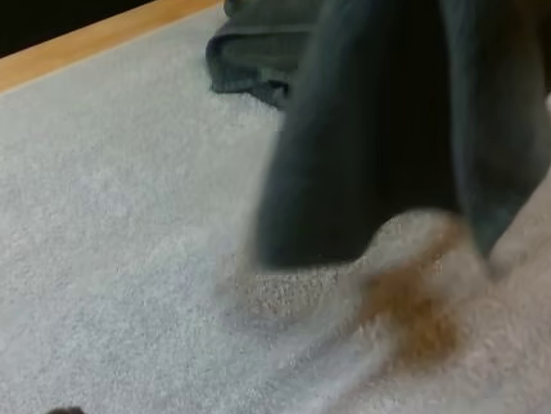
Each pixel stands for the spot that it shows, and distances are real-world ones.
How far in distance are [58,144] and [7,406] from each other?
196 mm

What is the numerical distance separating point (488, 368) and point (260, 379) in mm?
122

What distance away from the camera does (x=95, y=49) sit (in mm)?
629

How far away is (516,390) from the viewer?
0.405 metres

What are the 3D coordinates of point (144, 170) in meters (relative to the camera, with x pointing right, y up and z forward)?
(-0.087, 0.024, 0.520)

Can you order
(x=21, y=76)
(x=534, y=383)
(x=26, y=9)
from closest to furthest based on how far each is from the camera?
(x=534, y=383), (x=21, y=76), (x=26, y=9)

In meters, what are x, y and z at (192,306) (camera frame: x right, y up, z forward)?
(-0.047, -0.057, 0.445)

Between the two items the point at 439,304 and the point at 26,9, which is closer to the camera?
the point at 439,304

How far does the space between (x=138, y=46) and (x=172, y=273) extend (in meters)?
0.246

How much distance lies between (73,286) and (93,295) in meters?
0.013

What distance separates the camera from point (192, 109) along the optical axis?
57.1 centimetres

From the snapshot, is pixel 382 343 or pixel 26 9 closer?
pixel 382 343

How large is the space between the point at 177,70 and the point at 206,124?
7.3cm

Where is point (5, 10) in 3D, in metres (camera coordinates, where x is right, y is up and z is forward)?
(-0.273, 0.198, 0.804)

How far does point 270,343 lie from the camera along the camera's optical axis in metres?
0.426

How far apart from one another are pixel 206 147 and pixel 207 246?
0.092 m

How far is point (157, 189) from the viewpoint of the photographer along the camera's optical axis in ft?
1.669

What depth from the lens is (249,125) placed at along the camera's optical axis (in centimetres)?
56.3

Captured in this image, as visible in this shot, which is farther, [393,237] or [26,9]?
[26,9]

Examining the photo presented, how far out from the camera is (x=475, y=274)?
0.465 m

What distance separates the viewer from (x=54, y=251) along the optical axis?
466 mm

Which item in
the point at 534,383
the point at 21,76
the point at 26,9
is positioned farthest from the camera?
the point at 26,9

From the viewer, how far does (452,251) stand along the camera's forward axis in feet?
1.570
